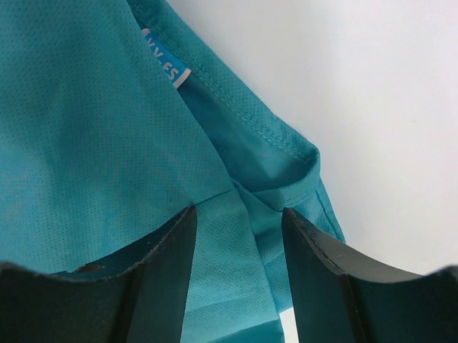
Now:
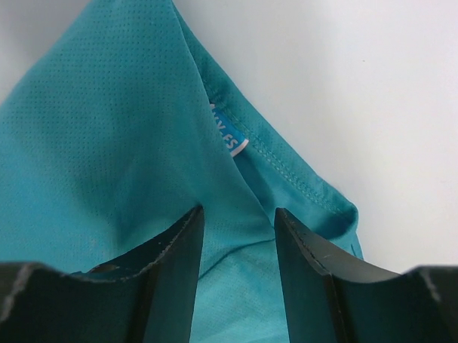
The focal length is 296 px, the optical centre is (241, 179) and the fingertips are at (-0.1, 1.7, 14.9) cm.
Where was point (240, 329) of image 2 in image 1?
[201, 289]
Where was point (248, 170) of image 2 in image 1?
[193, 105]
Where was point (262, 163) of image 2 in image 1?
[208, 97]
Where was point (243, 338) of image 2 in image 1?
[205, 299]
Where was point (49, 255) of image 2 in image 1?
out of view
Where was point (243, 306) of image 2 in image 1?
[203, 264]
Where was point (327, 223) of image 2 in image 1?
[289, 168]
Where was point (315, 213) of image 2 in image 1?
[275, 158]
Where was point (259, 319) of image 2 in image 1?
[221, 279]
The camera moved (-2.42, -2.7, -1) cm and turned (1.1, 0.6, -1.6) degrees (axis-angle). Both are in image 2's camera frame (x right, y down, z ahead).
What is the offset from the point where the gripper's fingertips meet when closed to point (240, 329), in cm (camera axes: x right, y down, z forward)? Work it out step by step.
In image 1: (201, 289)
Lens distortion: small
Corrected for the turn = (201, 289) rotated by (-1.1, -0.6, 1.6) degrees = (194, 294)
Shift in x = 194 − 240 = -46 px
Pixels from centre = 194 − 241 = -47 px
Depth = (focal length × move right − pixels from centre × move ahead) ÷ shift = (296 × (-2.42) − (-47) × (-1)) ÷ (-46) = (-716.32 − 47) ÷ (-46) = -763.32 ÷ (-46) = 16.6 cm
Right of the camera = (x − centre x) × depth ÷ focal length = (240 − 241) × 16.6 ÷ 296 = -0.1 cm
Down from the camera = (y − centre y) × depth ÷ focal length = (329 − 179) × 16.6 ÷ 296 = 8.4 cm
Offset = (right, down, depth) − fingertips = (-0.1, 8.4, 16.6) − (-0.1, 1.7, 14.9) = (0.0, 6.7, 1.7) cm
Would the fingertips close on that exact spot? no
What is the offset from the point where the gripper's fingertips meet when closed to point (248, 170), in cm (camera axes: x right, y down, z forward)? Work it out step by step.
In image 1: (193, 105)
Lens distortion: small
Corrected for the turn = (193, 105) rotated by (-1.1, -0.6, 1.6) degrees = (192, 110)
Shift in y = 110 − 170 = -60 px
Pixels from centre = 110 − 179 = -69 px
Depth = (focal length × move down − pixels from centre × move ahead) ÷ shift = (296 × (-2.7) − (-69) × (-1)) ÷ (-60) = (-799.2 − 69) ÷ (-60) = -868.2 ÷ (-60) = 14.5 cm
Right of the camera = (x − centre x) × depth ÷ focal length = (248 − 241) × 14.5 ÷ 296 = 0.3 cm
Down from the camera = (y − centre y) × depth ÷ focal length = (170 − 179) × 14.5 ÷ 296 = -0.4 cm
Offset = (right, down, depth) − fingertips = (0.3, -0.4, 14.5) − (-0.1, 1.7, 14.9) = (0.4, -2.1, -0.4) cm
Would the fingertips close on that exact spot? maybe
